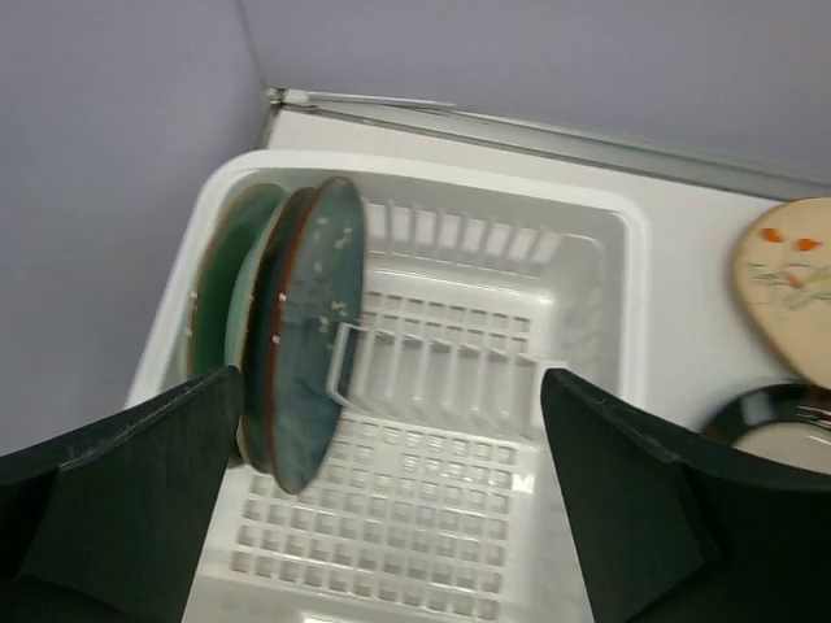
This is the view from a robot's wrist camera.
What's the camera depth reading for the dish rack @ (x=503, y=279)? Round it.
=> roughly 48 cm
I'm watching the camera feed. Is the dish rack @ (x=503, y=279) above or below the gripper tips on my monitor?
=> above
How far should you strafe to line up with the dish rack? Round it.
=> 9 cm right
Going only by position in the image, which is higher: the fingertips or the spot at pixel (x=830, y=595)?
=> the fingertips
